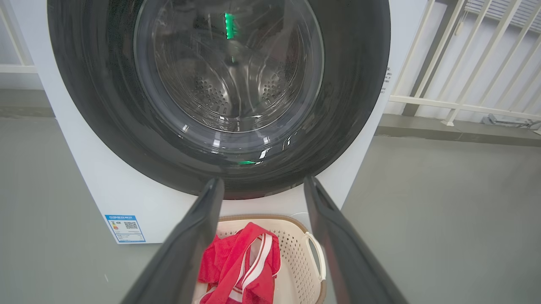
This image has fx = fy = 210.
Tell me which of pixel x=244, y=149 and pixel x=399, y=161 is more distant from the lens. Between pixel x=244, y=149 and pixel x=399, y=161, the object deeper in the scene is pixel x=399, y=161.
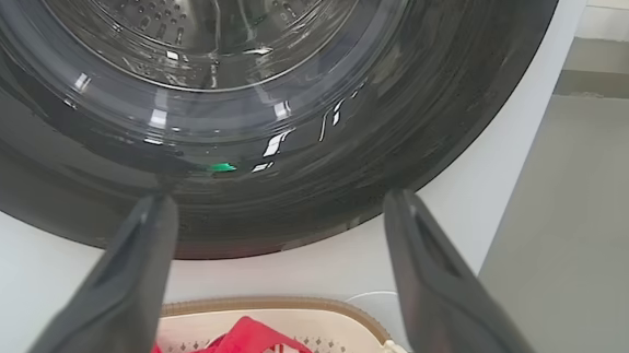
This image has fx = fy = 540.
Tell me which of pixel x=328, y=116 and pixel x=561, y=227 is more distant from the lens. Between pixel x=328, y=116 and pixel x=561, y=227, the object deeper in the scene is pixel x=561, y=227.
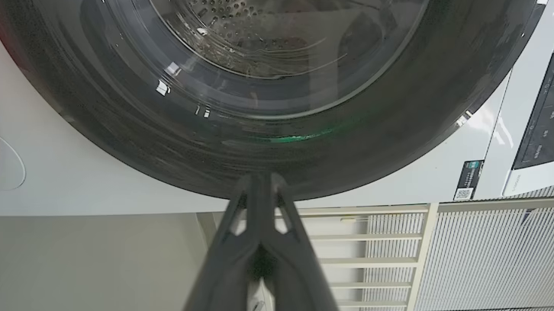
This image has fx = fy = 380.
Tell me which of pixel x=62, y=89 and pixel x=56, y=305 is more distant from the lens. Between pixel x=62, y=89 and pixel x=56, y=305, the object deeper in the scene is pixel x=56, y=305.
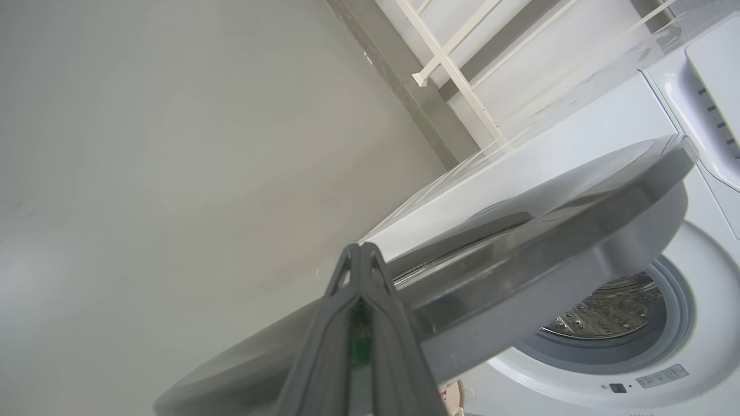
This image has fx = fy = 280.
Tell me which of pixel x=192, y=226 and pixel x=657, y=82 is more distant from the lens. Between pixel x=192, y=226 and pixel x=657, y=82, the object deeper in the scene is pixel x=192, y=226.
